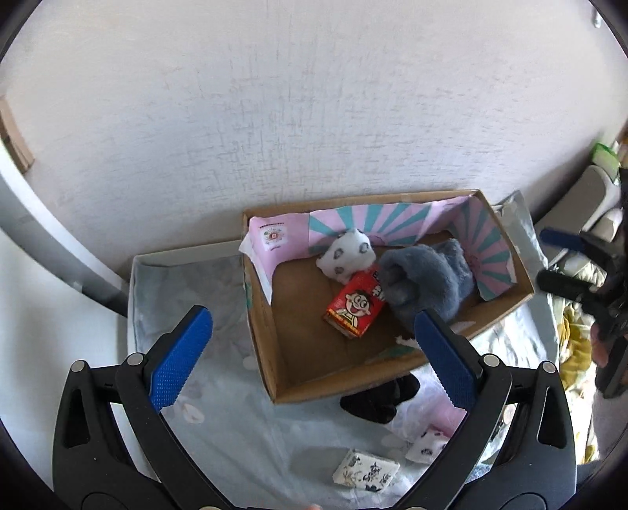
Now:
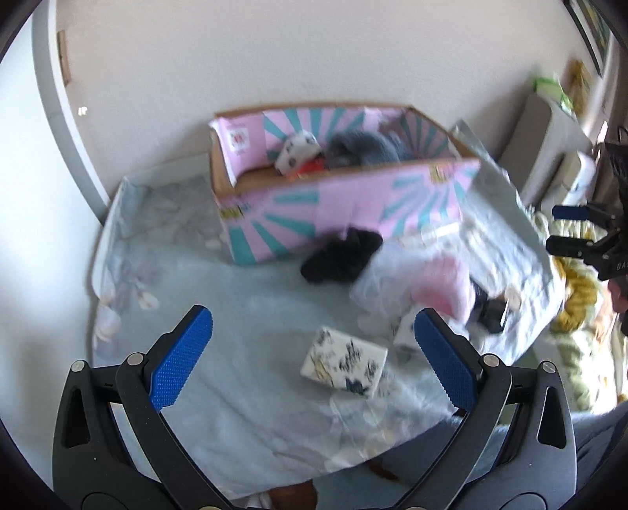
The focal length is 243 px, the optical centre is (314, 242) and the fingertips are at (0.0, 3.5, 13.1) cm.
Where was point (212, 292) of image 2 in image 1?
[254, 412]
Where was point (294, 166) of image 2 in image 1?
[340, 273]
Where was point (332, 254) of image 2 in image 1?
[371, 396]
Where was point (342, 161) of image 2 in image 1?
[399, 296]
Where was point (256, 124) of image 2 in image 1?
[297, 222]
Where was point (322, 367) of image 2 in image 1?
[350, 479]
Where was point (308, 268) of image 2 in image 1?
[347, 401]
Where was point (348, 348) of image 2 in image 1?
[372, 467]
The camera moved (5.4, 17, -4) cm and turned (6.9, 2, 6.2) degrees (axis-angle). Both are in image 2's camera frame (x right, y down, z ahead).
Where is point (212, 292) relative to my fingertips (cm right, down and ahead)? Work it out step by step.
In image 1: (254, 412)
Lens distortion: too large to triangulate
Depth by eye ≈ 22.3 cm
Right of the camera ≈ -10.2 cm
Down from the camera ≈ 5.1 cm
From the fingertips = (right, down, depth) - fingertips = (-10.2, 5.1, 22.3) - (0.0, 3.5, 13.1) = (-10.2, 1.6, 9.2) cm
If I closed now, would that point be between the fingertips? no
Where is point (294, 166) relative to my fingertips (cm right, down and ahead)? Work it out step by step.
In image 1: (340, 273)
Lens distortion: small
With the camera's turn undone = (340, 273) rotated by (-6.9, -2, -6.2) degrees = (337, 301)
Disparity in y = 301 - 166 = 135 px
Pixels from centre = 301 - 242 = 59 px
Depth = (focal length * move down - pixels from centre * move ahead) / disparity = (243 * 17 - 59 * (-4)) / 135 = (4131 - (-236)) / 135 = 4367 / 135 = 32.3 cm
Right of the camera ≈ -2.8 cm
Down from the camera ≈ -10.5 cm
From the fingertips = (right, down, depth) - fingertips = (-2.8, -10.5, 32.3) - (0.0, 3.5, 13.1) = (-2.8, -14.0, 19.2) cm
If I closed now, would that point be between the fingertips? no
